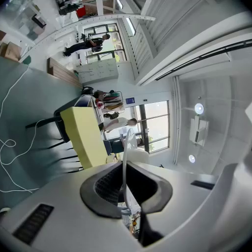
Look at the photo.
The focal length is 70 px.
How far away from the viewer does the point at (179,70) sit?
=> 260 cm.
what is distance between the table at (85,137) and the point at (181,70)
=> 441 cm.
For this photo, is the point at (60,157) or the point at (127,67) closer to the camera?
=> The point at (60,157).
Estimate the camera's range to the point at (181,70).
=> 254 cm.
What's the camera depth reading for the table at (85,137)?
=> 67 cm.
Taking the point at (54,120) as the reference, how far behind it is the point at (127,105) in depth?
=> 316 cm.
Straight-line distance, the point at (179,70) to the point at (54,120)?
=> 461 cm.
